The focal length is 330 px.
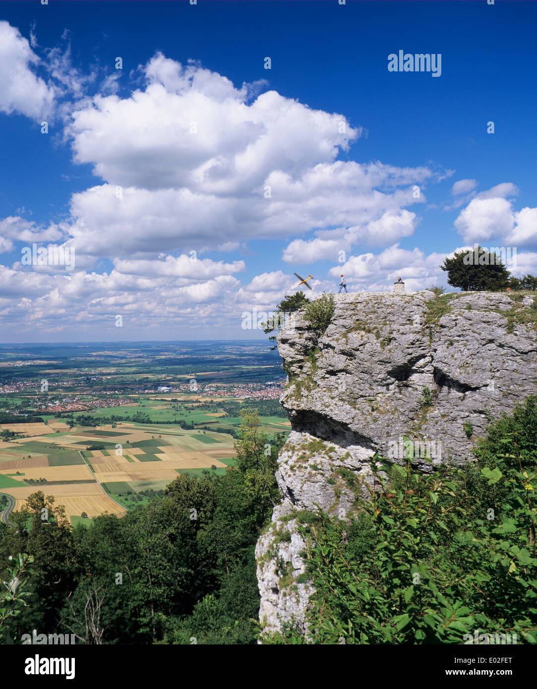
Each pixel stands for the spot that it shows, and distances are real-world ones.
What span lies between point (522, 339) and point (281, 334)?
14999mm

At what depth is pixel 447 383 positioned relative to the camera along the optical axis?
1997cm

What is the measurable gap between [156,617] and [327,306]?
2483cm

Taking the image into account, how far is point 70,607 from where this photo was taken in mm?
21250

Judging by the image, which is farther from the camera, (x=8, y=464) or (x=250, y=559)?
(x=8, y=464)

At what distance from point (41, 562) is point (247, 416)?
17462mm

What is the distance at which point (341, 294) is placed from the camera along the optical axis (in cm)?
2488

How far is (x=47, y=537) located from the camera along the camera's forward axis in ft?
74.8

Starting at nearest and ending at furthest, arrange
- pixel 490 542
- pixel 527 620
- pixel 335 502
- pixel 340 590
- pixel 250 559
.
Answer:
pixel 527 620 → pixel 490 542 → pixel 340 590 → pixel 335 502 → pixel 250 559

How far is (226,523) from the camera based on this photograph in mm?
26547

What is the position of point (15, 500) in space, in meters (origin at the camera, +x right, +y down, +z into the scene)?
(-42.72, 26.43, 55.16)

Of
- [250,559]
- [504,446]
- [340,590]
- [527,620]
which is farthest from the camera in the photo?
[250,559]

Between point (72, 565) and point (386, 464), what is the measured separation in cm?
2845

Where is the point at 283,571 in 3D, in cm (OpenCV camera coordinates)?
(82, 1261, 1811)

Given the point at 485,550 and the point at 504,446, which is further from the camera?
the point at 504,446

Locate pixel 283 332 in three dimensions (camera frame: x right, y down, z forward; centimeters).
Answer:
(116, -94, 2539)

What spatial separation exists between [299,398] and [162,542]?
15055 millimetres

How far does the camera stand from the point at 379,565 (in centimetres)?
385

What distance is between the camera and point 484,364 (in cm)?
1881

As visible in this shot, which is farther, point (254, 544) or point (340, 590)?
point (254, 544)

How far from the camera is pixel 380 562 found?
3842 millimetres

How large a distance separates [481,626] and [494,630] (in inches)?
19.0

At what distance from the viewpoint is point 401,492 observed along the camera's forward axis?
4168 millimetres
